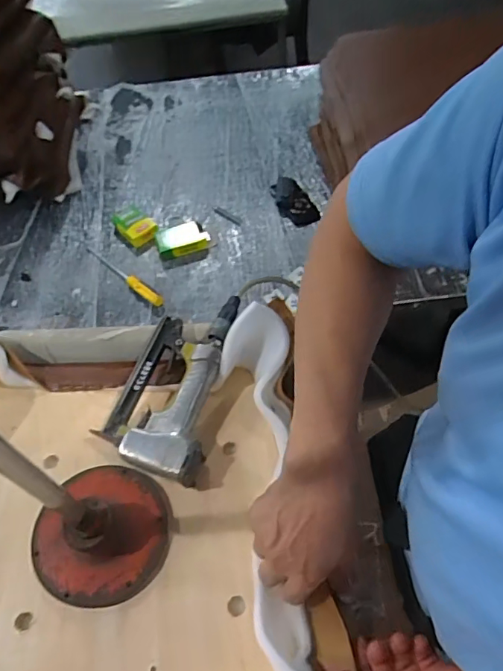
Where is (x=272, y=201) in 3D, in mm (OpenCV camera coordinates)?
(56, -362, 1331)

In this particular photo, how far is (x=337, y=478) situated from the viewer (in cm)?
43.1

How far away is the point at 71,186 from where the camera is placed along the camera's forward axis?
4.637ft

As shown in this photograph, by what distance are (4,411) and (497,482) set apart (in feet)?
1.94

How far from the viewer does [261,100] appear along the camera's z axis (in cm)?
156.3

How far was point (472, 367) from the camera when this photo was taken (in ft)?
0.94

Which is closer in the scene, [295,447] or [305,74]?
[295,447]

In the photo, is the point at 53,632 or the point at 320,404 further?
the point at 53,632

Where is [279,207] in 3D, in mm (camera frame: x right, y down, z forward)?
(75, -339, 1303)

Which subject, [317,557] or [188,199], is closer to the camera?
[317,557]

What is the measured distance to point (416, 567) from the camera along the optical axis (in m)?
0.43

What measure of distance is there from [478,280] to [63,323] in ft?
3.42

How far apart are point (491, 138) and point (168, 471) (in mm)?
449

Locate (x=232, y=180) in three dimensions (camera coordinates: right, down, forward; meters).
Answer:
(-0.053, -0.436, 1.389)

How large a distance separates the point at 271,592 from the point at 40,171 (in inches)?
49.00

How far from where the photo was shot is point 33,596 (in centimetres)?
52.2

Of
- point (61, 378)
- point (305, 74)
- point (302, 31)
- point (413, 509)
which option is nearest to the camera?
point (413, 509)

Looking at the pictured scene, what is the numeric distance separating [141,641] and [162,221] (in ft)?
3.39

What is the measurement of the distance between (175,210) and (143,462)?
0.93m

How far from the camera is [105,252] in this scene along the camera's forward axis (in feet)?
4.21

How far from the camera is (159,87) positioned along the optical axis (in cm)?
164.8

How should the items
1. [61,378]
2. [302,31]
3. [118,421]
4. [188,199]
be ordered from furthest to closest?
[302,31]
[188,199]
[61,378]
[118,421]

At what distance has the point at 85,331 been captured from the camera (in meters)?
0.69
